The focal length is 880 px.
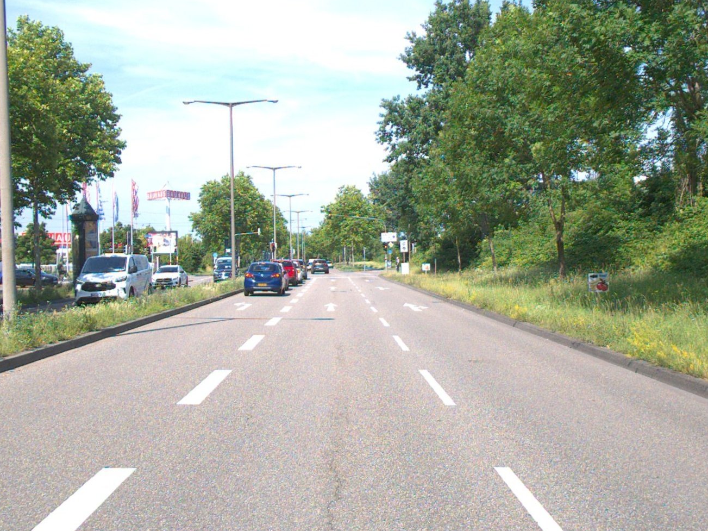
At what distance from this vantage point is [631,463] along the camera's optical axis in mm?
6851

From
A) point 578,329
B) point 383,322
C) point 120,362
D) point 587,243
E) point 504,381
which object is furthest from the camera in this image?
point 587,243

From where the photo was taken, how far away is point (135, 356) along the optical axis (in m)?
14.3

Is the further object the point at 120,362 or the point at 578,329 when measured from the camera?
the point at 578,329

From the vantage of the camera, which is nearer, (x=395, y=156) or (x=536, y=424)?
(x=536, y=424)

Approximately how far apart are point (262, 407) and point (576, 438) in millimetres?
3376

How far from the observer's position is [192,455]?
7146 millimetres

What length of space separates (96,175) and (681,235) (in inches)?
1062

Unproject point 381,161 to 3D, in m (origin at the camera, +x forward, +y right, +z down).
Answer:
(70.30, 2.20, -7.91)

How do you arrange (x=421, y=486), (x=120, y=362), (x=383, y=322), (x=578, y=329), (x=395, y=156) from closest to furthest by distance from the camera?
(x=421, y=486)
(x=120, y=362)
(x=578, y=329)
(x=383, y=322)
(x=395, y=156)

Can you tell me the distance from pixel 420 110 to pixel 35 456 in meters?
61.9

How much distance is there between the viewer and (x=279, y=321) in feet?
75.9

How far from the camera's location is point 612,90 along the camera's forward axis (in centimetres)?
1838

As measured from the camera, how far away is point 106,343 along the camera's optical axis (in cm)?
1659

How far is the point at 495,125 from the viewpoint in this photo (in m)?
31.0

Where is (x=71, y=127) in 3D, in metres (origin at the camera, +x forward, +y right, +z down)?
(41.43, -13.30, -6.17)

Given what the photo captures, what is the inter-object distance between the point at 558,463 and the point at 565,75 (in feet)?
47.2

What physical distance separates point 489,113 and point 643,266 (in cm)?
825

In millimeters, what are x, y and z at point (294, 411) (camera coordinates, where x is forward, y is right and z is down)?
(9284, -624, 1471)

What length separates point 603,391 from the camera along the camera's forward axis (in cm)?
1063

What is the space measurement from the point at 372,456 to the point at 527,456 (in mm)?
1252

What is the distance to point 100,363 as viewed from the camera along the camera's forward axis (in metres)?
13.5

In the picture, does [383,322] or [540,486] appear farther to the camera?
[383,322]
